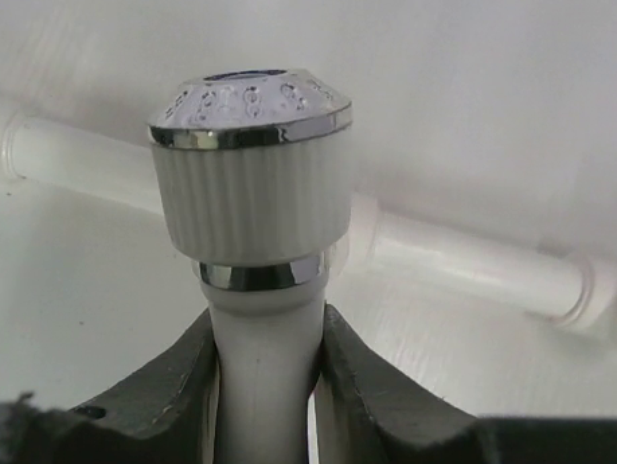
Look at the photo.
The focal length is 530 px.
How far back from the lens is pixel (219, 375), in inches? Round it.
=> 4 in
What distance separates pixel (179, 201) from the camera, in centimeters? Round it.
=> 9 cm
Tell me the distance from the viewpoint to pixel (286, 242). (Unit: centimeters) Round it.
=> 10 cm
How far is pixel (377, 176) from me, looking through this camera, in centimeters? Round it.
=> 24 cm
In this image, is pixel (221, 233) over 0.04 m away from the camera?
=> Yes
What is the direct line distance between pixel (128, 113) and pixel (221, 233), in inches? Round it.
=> 7 in
